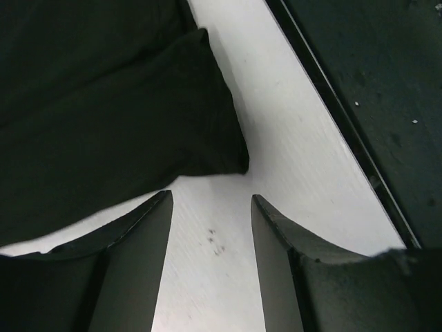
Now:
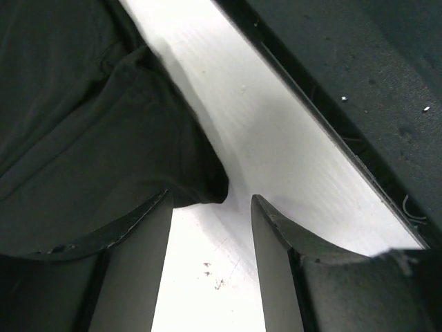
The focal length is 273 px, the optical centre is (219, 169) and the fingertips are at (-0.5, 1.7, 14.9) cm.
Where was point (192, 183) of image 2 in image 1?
[224, 153]
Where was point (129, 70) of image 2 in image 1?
[189, 46]
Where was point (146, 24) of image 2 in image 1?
[202, 10]
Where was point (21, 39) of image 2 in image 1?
out of view
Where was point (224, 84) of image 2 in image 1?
[261, 75]
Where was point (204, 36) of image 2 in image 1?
[250, 30]
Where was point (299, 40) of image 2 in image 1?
[331, 51]
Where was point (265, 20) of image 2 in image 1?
[307, 29]
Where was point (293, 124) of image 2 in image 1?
[313, 119]
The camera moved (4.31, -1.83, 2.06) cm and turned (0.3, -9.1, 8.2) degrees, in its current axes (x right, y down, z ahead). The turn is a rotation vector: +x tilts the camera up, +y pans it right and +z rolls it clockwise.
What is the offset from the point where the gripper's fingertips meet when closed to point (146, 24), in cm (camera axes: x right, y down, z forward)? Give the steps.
Same point in image 1: (202, 10)
Lens distortion: small
With the camera's turn undone = (202, 10) rotated by (-0.3, 9.1, -8.2) degrees = (223, 13)
Disparity in x = 223 - 146 = 77 px
Pixels from centre = 223 - 219 = 4 px
Depth = (focal length * move right - pixels from centre * move ahead) / disparity = (273 * 4.31 - 4 * 2.06) / 77 = (1176.63 - 8.24) / 77 = 1168.39 / 77 = 15.2 cm
Right of the camera = (x - centre x) * depth / focal length = (146 - 219) * 15.2 / 273 = -4.1 cm
Down from the camera = (y - centre y) * depth / focal length = (24 - 169) * 15.2 / 273 = -8.1 cm
From the fingertips = (right, down, depth) - fingertips = (-4.1, -8.1, 15.2) - (-0.5, 1.7, 14.9) = (-3.6, -9.8, 0.3) cm
Would closing now pinch that exact spot? no
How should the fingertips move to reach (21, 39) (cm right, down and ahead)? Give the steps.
Same point in image 1: out of view, so can't triangulate
Estimated depth ~ 19.2 cm
Right of the camera ~ -14.2 cm
Down from the camera ~ -9.2 cm
From the fingertips = (right, down, depth) - fingertips = (-14.2, -9.2, 19.2) - (-0.5, 1.7, 14.9) = (-13.7, -10.9, 4.3) cm
Would closing now pinch that exact spot? no
